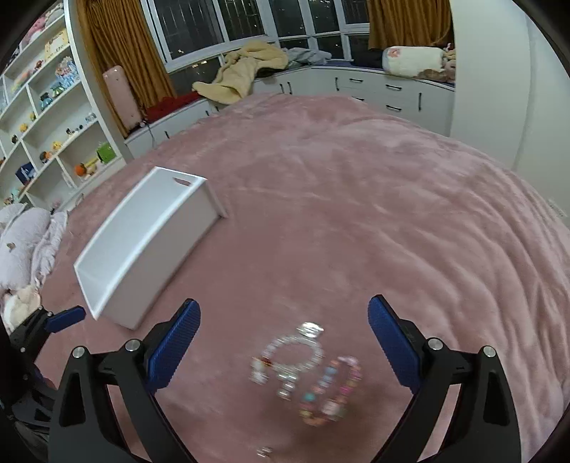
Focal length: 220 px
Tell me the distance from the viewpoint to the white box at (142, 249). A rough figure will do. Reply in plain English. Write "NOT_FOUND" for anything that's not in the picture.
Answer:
The picture puts the white box at (142, 249) at a depth of 27 centimetres.
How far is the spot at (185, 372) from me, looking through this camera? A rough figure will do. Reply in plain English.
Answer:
From the viewpoint of this photo, the spot at (185, 372) is 24 centimetres away.
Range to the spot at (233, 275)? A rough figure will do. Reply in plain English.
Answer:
Along the camera's viewing axis, the spot at (233, 275) is 33 centimetres out.
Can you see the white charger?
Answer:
no
